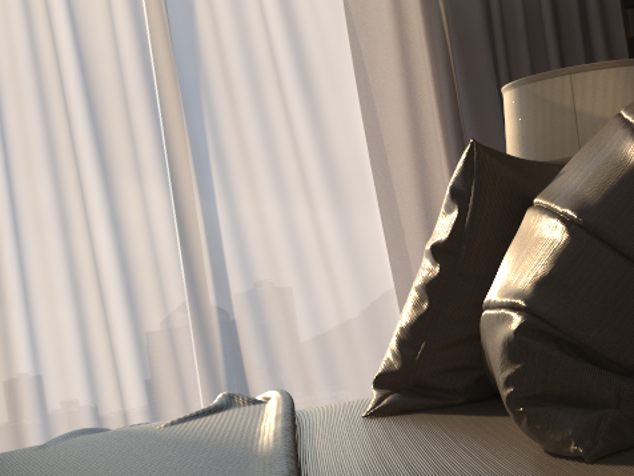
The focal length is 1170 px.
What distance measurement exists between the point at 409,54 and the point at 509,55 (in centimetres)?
37

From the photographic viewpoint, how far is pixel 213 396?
385 centimetres

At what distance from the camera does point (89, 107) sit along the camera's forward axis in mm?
3820

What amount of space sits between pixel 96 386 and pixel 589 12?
82.7 inches

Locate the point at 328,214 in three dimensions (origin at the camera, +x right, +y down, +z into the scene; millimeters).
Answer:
(41, -80, 3968)

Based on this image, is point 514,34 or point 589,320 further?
point 514,34

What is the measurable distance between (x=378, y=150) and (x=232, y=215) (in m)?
0.54

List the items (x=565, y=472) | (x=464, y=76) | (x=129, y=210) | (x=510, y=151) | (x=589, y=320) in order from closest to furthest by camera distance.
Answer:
(x=565, y=472) < (x=589, y=320) < (x=510, y=151) < (x=129, y=210) < (x=464, y=76)

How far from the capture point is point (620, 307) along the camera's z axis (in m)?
1.20

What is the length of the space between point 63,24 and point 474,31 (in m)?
1.35

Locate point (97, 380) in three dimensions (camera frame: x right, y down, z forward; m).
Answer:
(-0.68, 0.44, 3.71)

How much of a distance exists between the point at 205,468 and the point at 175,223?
2.55 metres

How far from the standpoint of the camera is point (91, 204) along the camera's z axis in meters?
3.84

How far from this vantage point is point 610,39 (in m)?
4.08

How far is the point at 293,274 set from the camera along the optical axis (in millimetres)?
3913

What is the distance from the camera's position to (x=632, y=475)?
40.3 inches

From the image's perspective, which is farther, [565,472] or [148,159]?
[148,159]

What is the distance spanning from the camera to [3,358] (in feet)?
12.1

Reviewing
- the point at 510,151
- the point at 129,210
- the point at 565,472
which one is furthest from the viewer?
the point at 129,210

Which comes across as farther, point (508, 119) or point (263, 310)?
point (263, 310)

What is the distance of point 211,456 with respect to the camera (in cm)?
145

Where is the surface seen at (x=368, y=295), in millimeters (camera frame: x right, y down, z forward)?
(175, 194, 3954)

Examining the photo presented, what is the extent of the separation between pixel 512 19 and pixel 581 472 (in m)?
3.17
